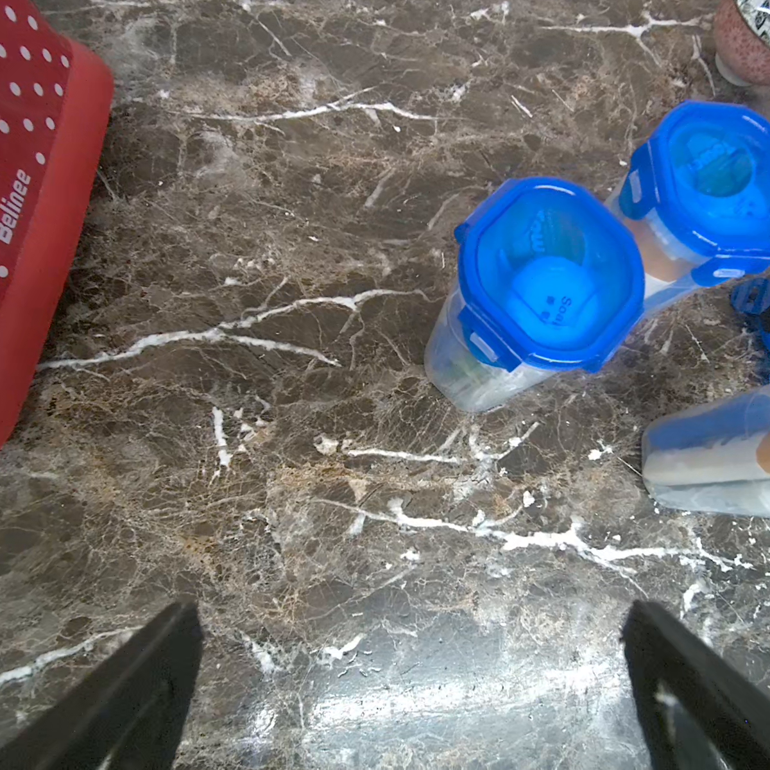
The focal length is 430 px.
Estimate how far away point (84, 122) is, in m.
0.291
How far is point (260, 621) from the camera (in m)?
0.275
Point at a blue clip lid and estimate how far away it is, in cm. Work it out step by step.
Location: (552, 271)
Edge pixels: (549, 178), (549, 369)
Span in pixels = 369 - 178 = 191 px
Real span: about 8.5 cm
Distance = focal length * real span / span in pixels = 430 * 8.5 / 191 = 19.1 cm
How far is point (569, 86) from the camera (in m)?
0.404
